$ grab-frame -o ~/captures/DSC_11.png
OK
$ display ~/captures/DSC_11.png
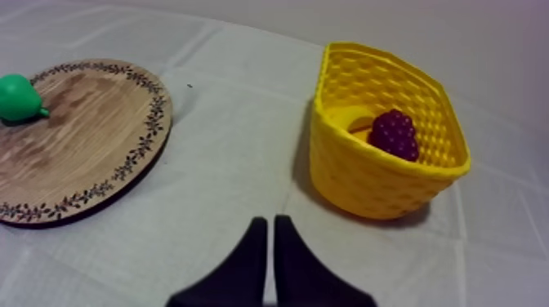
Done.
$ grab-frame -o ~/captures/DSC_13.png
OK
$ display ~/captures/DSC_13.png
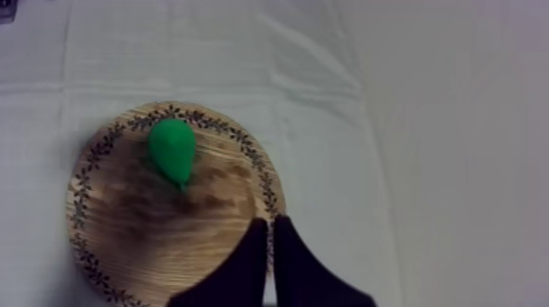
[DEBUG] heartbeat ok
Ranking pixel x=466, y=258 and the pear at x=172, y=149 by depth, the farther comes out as pixel x=466, y=258.
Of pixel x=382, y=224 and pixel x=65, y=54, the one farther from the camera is pixel x=382, y=224.
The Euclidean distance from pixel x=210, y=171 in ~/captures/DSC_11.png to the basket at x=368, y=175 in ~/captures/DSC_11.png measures 6.5 inches.
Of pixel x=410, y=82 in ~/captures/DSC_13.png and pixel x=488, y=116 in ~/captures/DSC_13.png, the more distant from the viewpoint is pixel x=410, y=82 in ~/captures/DSC_13.png.
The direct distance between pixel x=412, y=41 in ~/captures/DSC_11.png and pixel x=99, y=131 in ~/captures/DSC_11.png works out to 22.8 inches.
